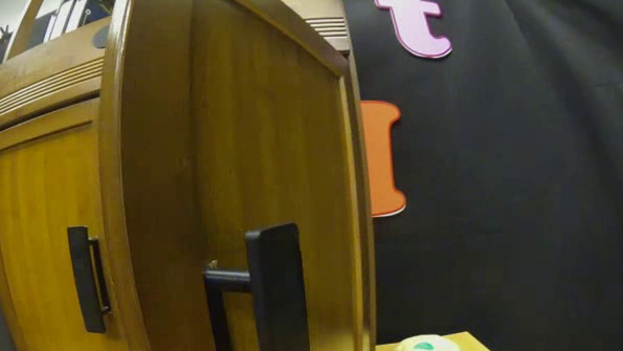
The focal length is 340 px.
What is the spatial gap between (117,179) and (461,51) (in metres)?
0.98

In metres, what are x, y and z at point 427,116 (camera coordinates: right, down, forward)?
(0.297, -0.179, 0.824)

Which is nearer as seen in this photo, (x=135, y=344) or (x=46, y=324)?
(x=135, y=344)

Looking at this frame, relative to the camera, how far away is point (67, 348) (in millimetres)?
334

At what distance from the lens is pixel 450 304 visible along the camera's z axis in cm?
77.6

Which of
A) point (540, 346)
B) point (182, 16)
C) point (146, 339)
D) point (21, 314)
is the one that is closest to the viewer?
point (146, 339)

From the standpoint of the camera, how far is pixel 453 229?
31.25 inches

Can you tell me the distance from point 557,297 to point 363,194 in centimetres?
78.7

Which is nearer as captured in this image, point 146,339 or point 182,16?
point 146,339

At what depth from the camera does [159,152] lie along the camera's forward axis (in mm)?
135

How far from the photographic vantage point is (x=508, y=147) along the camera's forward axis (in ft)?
2.63

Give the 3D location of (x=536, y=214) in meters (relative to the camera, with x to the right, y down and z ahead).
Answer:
(0.615, 0.087, 0.767)

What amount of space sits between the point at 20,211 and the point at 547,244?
1.15 meters

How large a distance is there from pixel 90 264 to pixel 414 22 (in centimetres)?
98.9

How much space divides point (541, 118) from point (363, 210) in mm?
784

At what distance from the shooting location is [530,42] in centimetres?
83.9

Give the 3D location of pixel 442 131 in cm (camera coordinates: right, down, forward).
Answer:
(33.5, -13.8, 81.9)

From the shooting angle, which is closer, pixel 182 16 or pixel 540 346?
pixel 182 16

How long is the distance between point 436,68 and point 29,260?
999mm

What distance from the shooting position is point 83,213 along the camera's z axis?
0.35 metres

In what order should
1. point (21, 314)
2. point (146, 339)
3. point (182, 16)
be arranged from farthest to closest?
point (21, 314) > point (182, 16) > point (146, 339)

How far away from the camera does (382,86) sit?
0.83 m

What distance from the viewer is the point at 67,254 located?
0.34m
